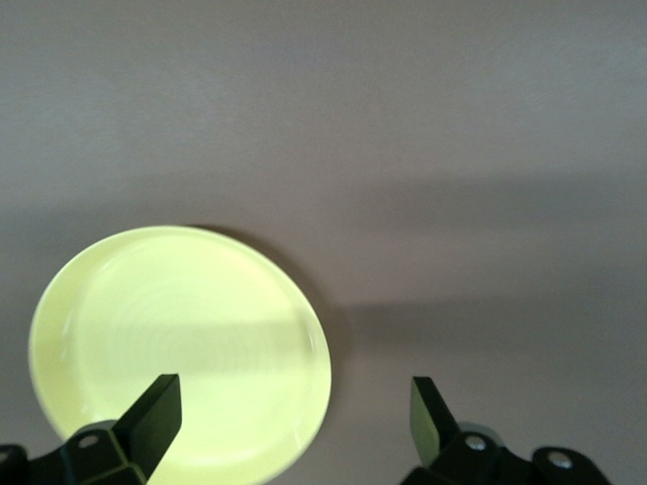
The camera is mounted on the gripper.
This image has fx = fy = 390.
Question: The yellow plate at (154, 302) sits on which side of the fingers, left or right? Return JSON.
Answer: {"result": "left"}

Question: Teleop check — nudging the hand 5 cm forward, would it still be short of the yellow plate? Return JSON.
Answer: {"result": true}

